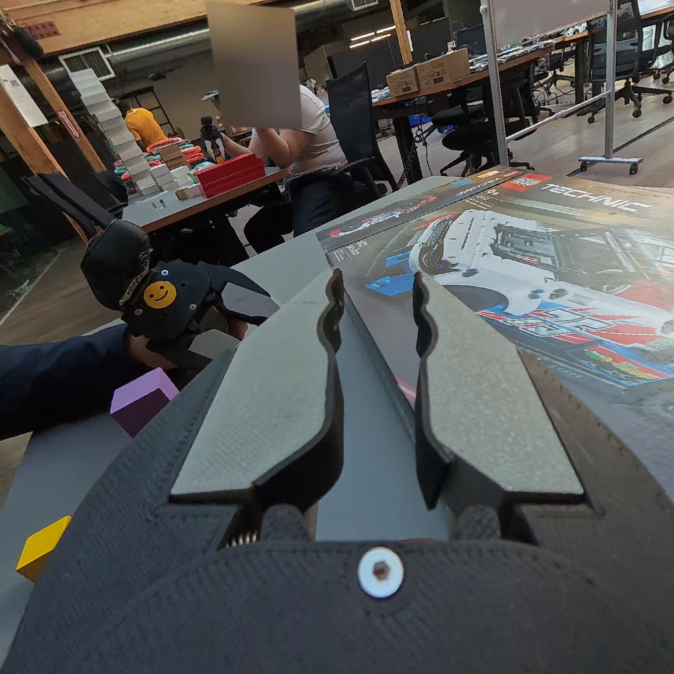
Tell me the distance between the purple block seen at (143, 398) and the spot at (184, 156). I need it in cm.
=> 375.8 cm
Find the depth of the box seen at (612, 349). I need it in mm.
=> 171 mm
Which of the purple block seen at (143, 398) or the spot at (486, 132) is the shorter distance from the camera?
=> the purple block seen at (143, 398)
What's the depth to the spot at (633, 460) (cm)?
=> 6.4 cm
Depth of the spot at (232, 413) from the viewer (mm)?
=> 81 mm
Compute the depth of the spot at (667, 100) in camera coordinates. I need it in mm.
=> 3031 mm
